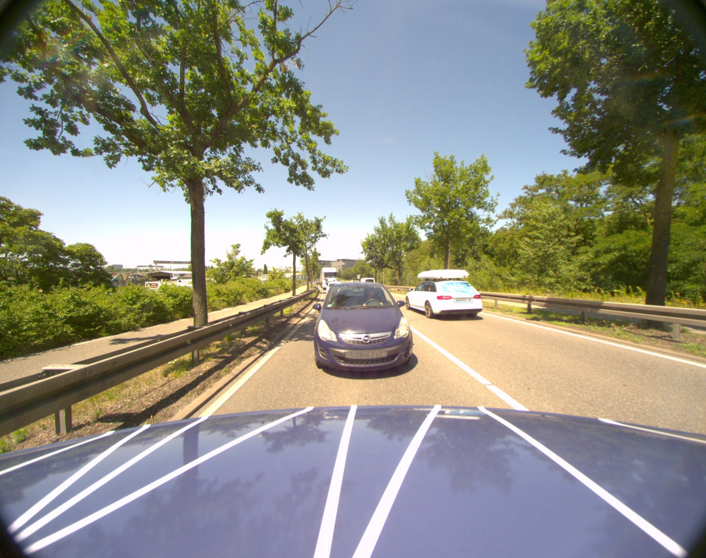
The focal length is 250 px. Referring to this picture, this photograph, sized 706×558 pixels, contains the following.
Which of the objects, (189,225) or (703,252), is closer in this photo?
(189,225)

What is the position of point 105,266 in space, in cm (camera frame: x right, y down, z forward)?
(-1167, -71, 1160)

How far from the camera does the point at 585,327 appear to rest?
7015 mm

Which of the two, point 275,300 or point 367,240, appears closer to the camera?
point 275,300

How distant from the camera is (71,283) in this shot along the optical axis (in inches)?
418

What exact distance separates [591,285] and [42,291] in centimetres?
3191

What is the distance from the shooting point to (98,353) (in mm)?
5373

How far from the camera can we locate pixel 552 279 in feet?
58.6

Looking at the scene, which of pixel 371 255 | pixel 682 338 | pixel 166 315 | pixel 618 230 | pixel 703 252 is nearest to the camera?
pixel 682 338

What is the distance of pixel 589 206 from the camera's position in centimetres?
2221

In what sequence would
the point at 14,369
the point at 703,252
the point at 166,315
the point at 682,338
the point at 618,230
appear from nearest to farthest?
the point at 14,369
the point at 682,338
the point at 166,315
the point at 703,252
the point at 618,230

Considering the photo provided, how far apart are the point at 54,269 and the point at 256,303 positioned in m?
9.01

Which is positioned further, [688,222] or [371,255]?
[371,255]

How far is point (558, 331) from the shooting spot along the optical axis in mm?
6802

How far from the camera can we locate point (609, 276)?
18.8m

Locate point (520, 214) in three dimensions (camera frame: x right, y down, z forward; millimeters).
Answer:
(15805, -6456, 23662)

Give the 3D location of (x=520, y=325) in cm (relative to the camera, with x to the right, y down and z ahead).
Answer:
(539, 142, 806)

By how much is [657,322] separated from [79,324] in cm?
1290

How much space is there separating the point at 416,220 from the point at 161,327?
49.4ft

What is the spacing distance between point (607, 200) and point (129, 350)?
30.8m

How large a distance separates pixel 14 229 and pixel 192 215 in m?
10.7

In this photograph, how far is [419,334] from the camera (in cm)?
728

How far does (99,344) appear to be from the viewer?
20.0 feet
